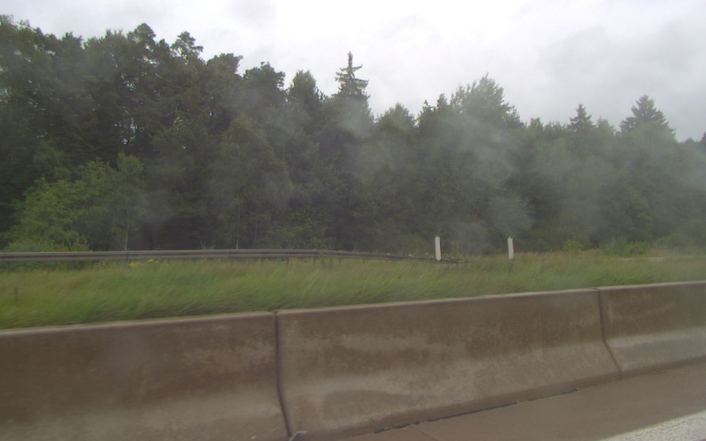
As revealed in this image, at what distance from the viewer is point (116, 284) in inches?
160

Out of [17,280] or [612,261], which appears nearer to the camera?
[17,280]

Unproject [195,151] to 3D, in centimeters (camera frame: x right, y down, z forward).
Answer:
(-1426, -602, 4974)

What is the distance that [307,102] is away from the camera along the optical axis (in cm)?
5751

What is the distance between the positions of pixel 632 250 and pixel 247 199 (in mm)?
41743

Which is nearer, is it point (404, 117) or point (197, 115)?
point (197, 115)

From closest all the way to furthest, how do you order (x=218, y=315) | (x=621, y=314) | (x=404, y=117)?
(x=218, y=315)
(x=621, y=314)
(x=404, y=117)

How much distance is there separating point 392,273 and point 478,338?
1.13 meters

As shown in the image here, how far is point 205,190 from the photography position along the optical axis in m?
50.3

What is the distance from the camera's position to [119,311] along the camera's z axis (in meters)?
3.41

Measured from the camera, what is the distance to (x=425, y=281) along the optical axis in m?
4.86

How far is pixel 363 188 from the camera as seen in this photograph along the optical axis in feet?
176

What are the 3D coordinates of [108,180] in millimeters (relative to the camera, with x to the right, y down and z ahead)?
(-19463, -3076, 43345)

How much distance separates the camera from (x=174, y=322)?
3427 mm

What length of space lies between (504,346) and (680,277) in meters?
3.14

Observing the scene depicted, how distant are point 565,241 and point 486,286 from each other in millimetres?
46664

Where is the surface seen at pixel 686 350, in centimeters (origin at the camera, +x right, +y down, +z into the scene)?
(352, 132, 621)

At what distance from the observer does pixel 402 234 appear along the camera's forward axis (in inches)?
2175

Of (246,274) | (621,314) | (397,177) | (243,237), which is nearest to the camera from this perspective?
(246,274)

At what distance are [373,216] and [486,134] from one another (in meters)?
17.6

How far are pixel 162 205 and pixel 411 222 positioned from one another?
25.6 m

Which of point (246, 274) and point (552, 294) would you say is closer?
point (246, 274)

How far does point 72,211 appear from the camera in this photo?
41.5 meters
